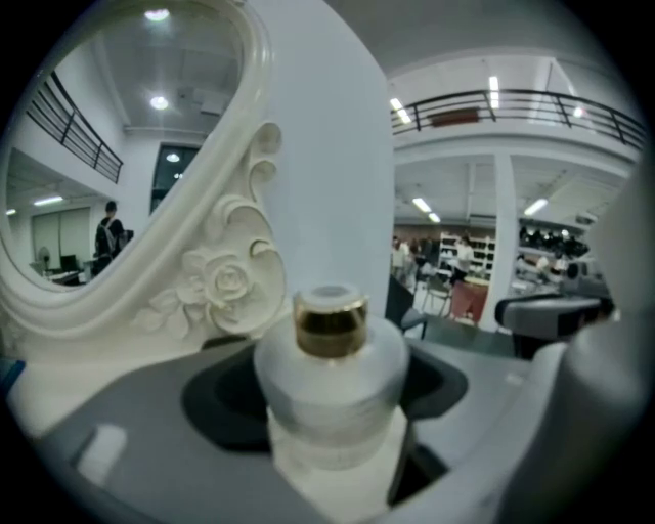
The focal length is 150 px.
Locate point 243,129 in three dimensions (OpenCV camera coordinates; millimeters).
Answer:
(-112, -173, 149)

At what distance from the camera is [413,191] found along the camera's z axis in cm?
344.6

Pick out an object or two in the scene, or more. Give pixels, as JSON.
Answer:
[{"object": "small bottle", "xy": [328, 379]}]

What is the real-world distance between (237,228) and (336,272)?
0.28 meters

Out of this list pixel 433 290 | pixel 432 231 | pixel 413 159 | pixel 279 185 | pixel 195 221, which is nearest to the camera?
pixel 195 221

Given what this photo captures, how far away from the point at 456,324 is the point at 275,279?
3090mm

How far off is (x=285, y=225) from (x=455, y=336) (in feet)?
8.95

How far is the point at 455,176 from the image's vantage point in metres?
2.28

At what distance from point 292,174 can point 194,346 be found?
1.095ft

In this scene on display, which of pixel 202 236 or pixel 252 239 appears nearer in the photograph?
pixel 202 236

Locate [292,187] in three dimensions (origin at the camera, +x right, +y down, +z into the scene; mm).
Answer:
(-73, -149, 288)

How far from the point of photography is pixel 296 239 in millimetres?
313

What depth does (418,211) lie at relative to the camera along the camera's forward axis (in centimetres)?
419.6

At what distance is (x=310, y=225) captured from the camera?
335mm

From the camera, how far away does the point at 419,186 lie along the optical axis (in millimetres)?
3124

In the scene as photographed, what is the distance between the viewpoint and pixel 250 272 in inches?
7.62

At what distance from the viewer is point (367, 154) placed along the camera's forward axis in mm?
462

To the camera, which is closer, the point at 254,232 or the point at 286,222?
the point at 254,232
